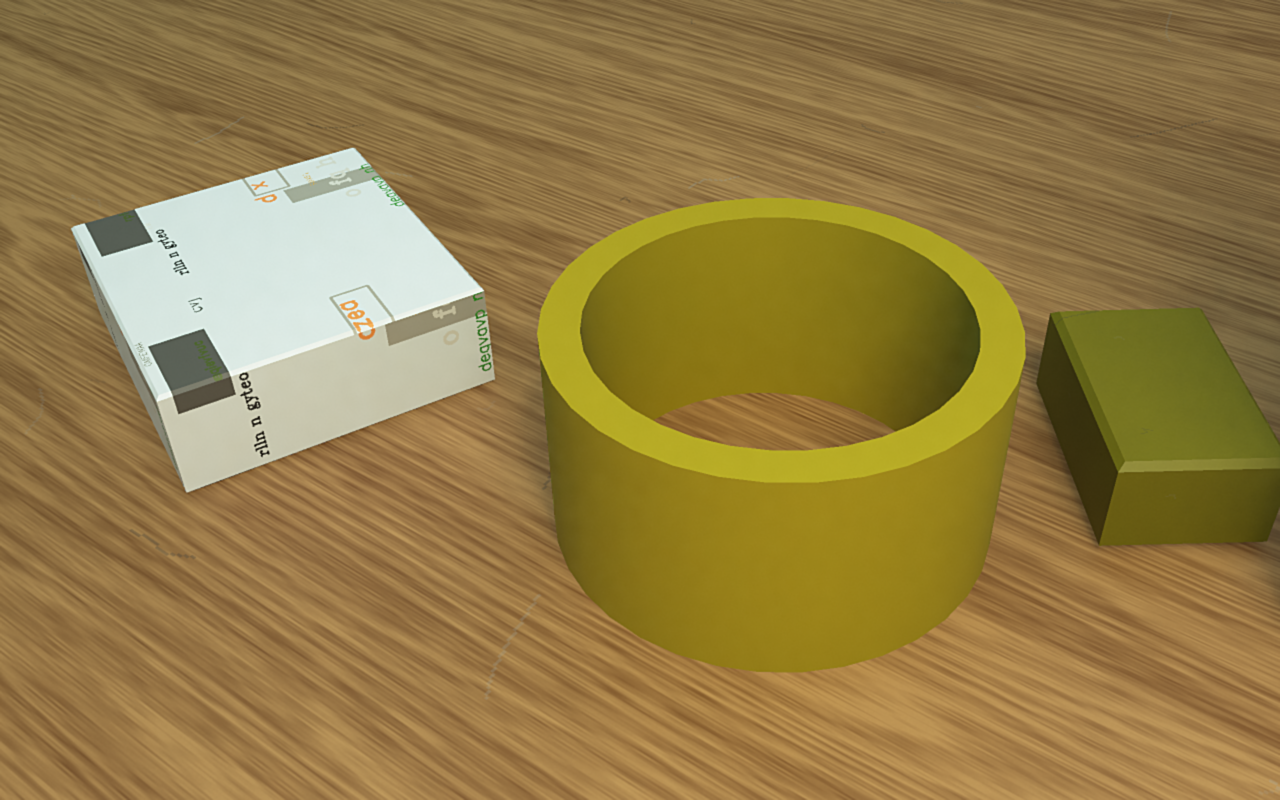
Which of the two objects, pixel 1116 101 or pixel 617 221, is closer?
pixel 617 221

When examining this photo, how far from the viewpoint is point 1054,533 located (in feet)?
0.905

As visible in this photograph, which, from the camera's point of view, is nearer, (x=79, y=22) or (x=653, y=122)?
(x=653, y=122)

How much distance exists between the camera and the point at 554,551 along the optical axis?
10.86 inches

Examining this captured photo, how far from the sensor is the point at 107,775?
23.6cm

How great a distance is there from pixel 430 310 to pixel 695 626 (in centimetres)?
10.0

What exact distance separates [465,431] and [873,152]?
0.169 metres

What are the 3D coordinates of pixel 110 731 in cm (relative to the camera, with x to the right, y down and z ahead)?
(-9.7, 6.1, 24.3)

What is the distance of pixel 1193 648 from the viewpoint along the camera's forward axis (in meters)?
0.251

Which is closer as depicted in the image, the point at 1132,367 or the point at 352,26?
the point at 1132,367

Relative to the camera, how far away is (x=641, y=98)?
437mm

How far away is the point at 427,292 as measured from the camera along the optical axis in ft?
0.995

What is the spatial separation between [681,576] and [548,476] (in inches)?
2.48

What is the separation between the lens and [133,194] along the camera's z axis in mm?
397

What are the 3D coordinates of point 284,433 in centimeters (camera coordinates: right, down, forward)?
(-7.9, 0.7, 29.7)

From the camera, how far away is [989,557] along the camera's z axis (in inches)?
10.67

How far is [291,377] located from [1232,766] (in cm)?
20.0

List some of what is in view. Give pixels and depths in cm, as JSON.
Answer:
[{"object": "block", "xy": [1158, 428], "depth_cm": 26.6}, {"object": "box", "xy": [283, 313], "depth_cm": 29.8}]
